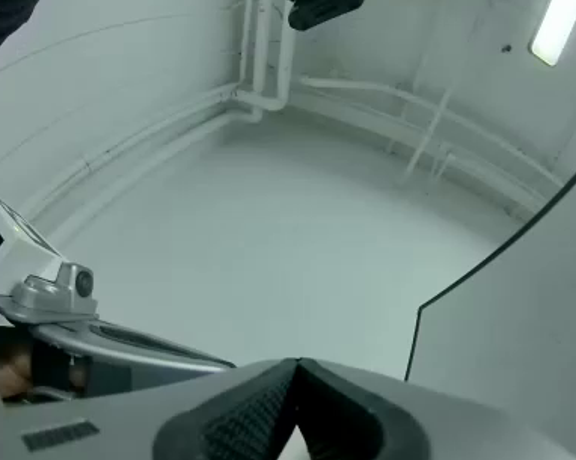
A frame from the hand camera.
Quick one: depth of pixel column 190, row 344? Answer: 0.86 metres
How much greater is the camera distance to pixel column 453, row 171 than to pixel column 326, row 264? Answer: 0.81 metres
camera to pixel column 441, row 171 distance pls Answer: 1.71 metres
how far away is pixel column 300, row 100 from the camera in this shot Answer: 2.08 metres
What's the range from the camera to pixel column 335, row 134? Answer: 2.33 metres
